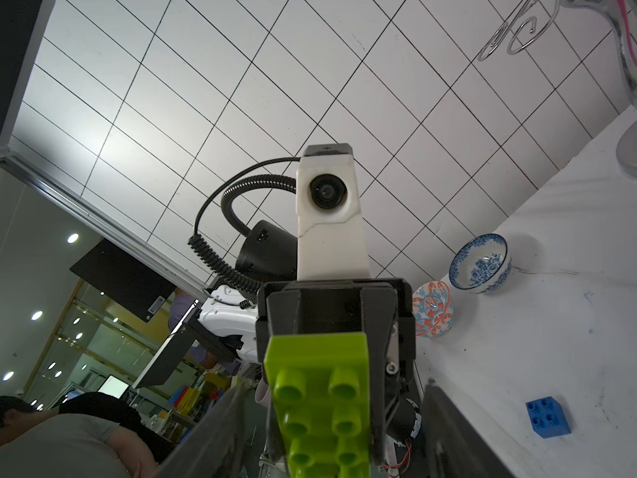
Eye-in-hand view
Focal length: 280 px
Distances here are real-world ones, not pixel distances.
The segment joining the spot at pixel 197,6 and the spot at pixel 422,125 has a length of 49.0 cm.
The camera sees the spot at pixel 515,461 at a depth of 33.7 cm.
Between the spot at pixel 422,125 and the spot at pixel 624,423, the one closer to the camera is the spot at pixel 624,423.
Checking the spot at pixel 214,19 against the spot at pixel 409,344, the farther from the camera turns out to be the spot at pixel 214,19.
Comparing how far the spot at pixel 83,133 and the spot at pixel 197,6 are from the camera, the nearer is the spot at pixel 197,6.
The distance of the spot at pixel 624,423 from the spot at pixel 214,19 is about 82.4 cm.
